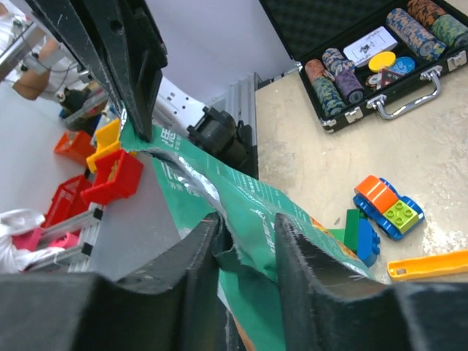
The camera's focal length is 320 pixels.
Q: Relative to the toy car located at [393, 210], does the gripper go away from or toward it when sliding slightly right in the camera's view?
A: toward
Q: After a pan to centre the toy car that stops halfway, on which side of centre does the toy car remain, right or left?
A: right
